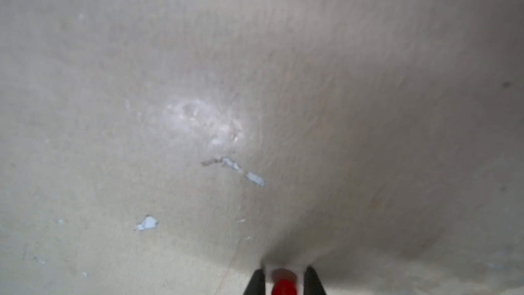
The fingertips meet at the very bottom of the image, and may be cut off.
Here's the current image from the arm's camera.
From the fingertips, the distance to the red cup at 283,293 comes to 0.3 cm.
